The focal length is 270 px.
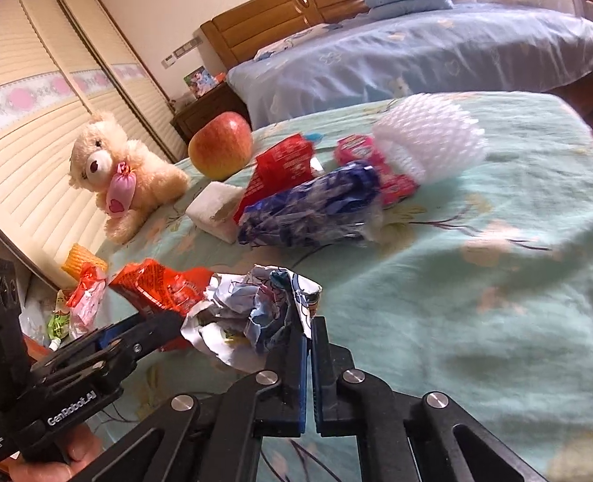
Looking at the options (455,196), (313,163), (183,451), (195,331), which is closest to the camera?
(183,451)

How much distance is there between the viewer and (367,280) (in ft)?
0.460

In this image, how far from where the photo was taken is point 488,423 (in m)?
0.068

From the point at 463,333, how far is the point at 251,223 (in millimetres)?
137

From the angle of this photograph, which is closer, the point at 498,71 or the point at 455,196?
the point at 455,196

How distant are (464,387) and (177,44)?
8.016ft

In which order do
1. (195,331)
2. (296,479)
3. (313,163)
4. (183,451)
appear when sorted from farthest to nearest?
(313,163) > (195,331) > (296,479) > (183,451)

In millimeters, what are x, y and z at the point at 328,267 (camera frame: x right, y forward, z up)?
(19, 162, -16)

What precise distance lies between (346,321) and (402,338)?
0.100 feet

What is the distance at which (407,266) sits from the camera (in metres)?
0.132

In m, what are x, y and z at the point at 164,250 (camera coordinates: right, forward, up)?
(-0.153, 0.290, -0.010)

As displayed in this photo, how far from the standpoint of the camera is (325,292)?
0.150 meters

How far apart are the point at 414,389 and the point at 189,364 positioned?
0.137 meters

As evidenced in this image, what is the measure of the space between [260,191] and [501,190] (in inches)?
6.48

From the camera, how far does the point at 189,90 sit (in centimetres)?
181.1

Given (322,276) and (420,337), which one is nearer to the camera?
(420,337)

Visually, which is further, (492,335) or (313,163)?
(313,163)

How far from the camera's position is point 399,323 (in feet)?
0.388

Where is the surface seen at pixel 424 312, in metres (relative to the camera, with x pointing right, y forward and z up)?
(0.060, 0.115, -0.033)

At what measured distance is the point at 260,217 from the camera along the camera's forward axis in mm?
169

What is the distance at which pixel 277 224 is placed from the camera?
6.37 inches

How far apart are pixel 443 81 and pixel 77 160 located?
2.006 ft

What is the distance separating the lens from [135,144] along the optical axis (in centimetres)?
33.9
